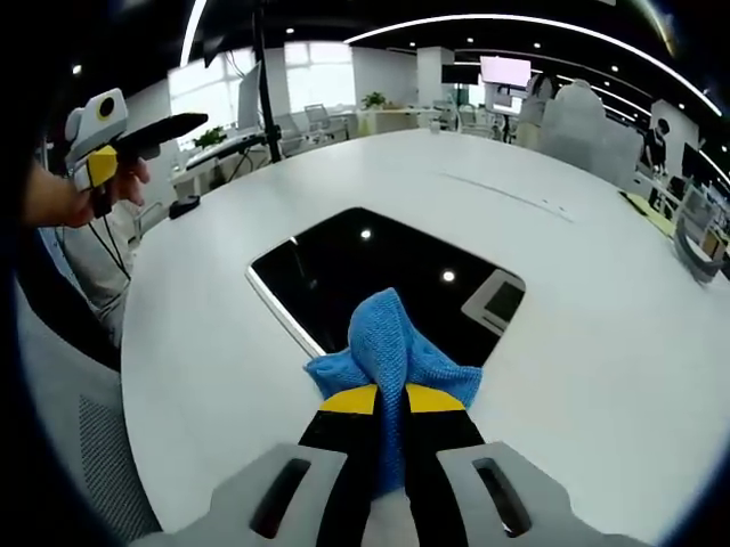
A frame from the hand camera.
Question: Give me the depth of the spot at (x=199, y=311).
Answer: roughly 18.8cm

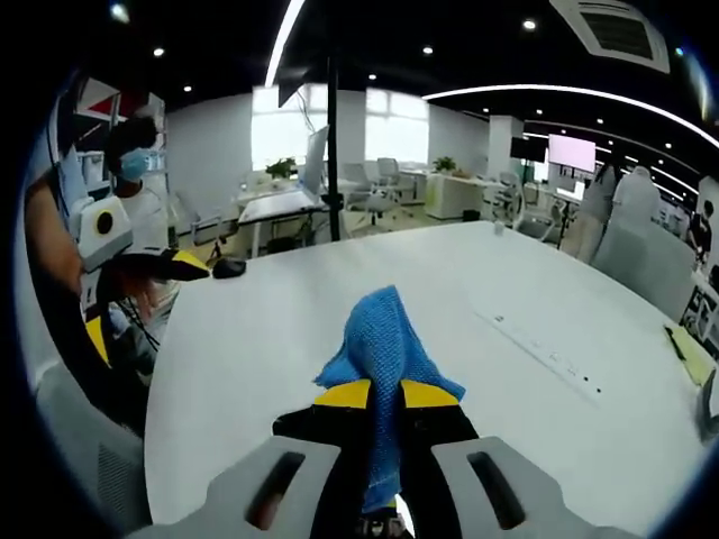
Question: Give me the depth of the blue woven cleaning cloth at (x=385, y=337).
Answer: roughly 11.6cm

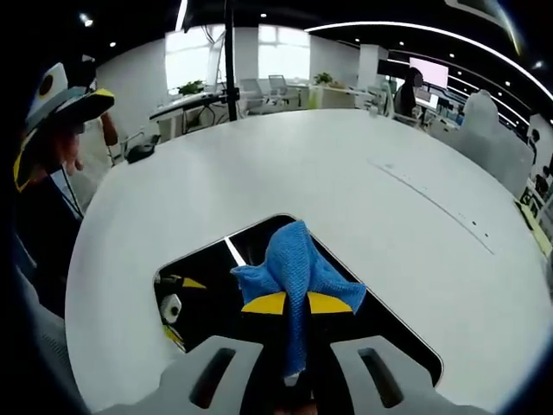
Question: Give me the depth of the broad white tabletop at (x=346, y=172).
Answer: roughly 27.8cm

